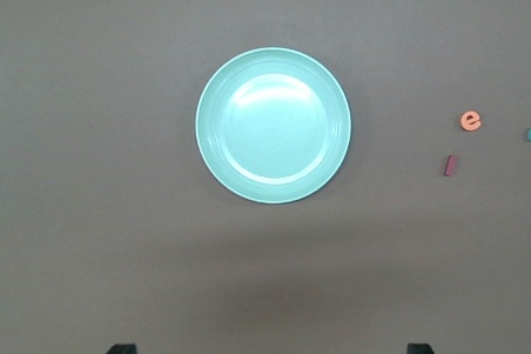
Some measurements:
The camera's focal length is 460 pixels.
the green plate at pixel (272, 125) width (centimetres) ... 19.9
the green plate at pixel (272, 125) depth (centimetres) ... 59.9
